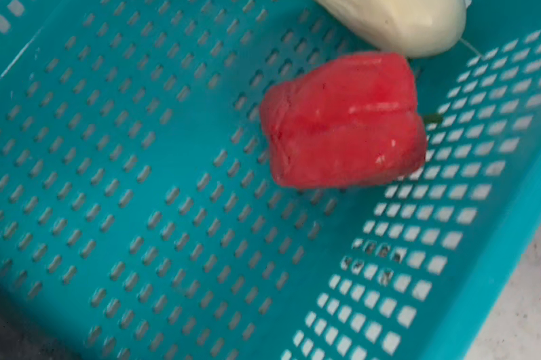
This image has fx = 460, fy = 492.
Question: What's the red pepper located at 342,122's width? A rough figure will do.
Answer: roughly 7cm

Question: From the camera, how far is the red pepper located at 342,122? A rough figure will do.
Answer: roughly 20cm

